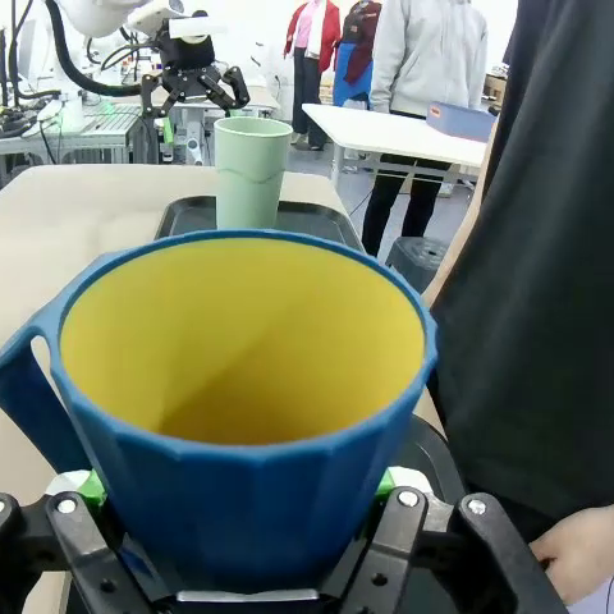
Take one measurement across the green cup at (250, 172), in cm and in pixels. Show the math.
Real span ≈ 7.1 cm
Edge pixels: (219, 172), (283, 172)
Span in pixels = 283 - 219 = 64 px
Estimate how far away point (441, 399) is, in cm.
40.0
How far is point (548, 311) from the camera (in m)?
0.275
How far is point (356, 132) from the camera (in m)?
1.248
